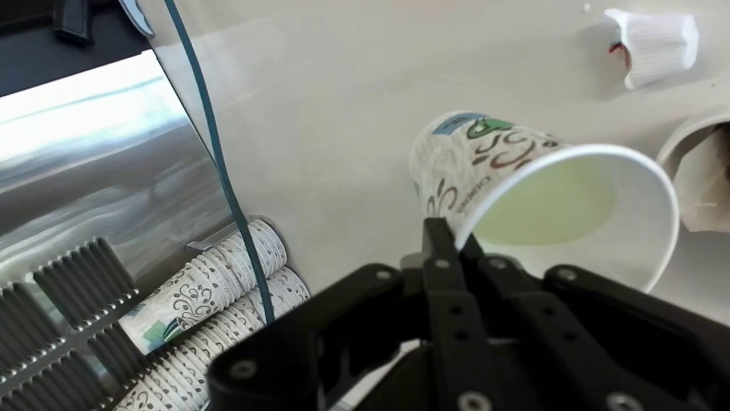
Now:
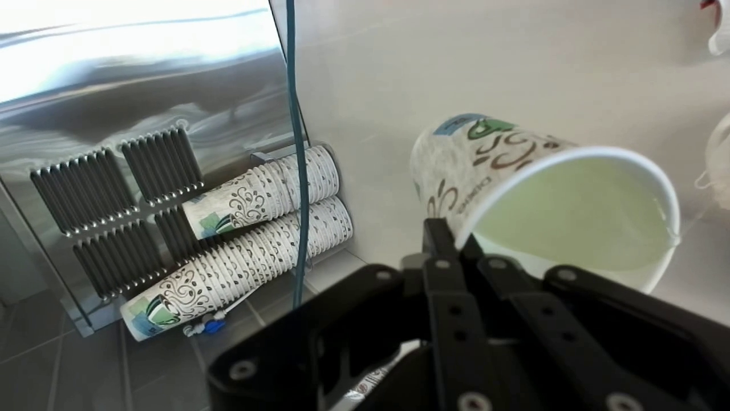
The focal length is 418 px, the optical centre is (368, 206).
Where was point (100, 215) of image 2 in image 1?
[19, 359]
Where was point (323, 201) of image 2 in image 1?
[273, 275]
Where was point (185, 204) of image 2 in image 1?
[121, 320]
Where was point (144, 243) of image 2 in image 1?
[79, 376]
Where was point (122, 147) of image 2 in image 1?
[33, 275]
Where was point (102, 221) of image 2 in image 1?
[24, 366]
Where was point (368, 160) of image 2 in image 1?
[313, 226]
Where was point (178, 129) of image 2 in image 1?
[97, 239]
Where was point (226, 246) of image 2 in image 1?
[178, 353]
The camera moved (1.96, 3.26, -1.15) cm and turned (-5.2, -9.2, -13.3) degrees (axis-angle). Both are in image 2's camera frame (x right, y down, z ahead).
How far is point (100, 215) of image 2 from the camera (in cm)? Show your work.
In image 1: (19, 359)
Lens distortion: small
Corrected for the turn = (19, 359) rotated by (5.2, 9.2, 13.3) degrees = (107, 238)
Disparity in y = 238 − 215 = 23 px
Pixels from centre = 238 − 206 = 32 px
Depth = (focal length × move down − pixels from centre × move ahead) / disparity = (418 × 3.26 − 32 × (-1.15)) / 23 = (1362.68 − (-36.8)) / 23 = 1399.48 / 23 = 60.8 cm
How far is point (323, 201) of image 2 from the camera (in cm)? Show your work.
In image 1: (273, 275)
Lens distortion: small
Corrected for the turn = (273, 275) rotated by (5.2, 9.2, 13.3) degrees = (333, 220)
Disparity in y = 220 − 201 = 19 px
Pixels from centre = 220 − 206 = 14 px
Depth = (focal length × move down − pixels from centre × move ahead) / disparity = (418 × 3.26 − 14 × (-1.15)) / 19 = (1362.68 − (-16.1)) / 19 = 1378.78 / 19 = 72.6 cm
